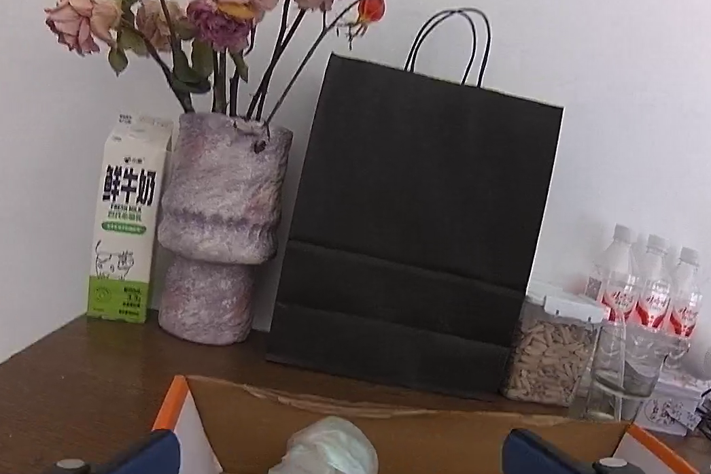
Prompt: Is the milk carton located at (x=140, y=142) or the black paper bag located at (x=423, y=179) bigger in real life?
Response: the black paper bag

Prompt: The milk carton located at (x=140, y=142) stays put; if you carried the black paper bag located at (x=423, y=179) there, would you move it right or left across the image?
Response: left

